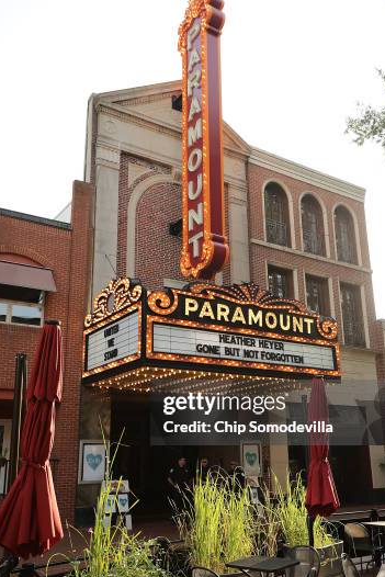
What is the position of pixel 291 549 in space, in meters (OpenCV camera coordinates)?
(1.42, 3.74, 7.78)

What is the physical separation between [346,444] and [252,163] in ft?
37.2

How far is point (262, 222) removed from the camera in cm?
2053

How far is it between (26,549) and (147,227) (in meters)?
13.4

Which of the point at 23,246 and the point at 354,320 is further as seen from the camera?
the point at 354,320

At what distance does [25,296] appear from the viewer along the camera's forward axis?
14.9 metres

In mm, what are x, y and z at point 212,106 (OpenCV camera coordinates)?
(574, -5251, 16003)

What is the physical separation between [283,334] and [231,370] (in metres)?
1.95

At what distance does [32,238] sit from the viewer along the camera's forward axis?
15.2 meters

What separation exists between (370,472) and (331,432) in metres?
1.94

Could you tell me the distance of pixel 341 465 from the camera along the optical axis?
20808 millimetres

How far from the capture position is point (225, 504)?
27.7 feet

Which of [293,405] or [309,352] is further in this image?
[293,405]

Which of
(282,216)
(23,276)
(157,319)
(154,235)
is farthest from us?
(282,216)

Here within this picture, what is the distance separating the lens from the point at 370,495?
1979cm

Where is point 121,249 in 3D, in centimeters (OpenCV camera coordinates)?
(-218, -119, 1688)

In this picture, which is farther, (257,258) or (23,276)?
(257,258)

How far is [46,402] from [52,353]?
509 millimetres

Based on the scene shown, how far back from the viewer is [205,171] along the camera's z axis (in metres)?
15.2

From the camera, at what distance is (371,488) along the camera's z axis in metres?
19.8

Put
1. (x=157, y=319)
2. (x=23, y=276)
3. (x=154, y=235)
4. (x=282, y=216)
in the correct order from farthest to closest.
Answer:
(x=282, y=216), (x=154, y=235), (x=23, y=276), (x=157, y=319)

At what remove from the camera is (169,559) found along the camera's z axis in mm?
6761

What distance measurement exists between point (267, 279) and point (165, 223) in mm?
4427
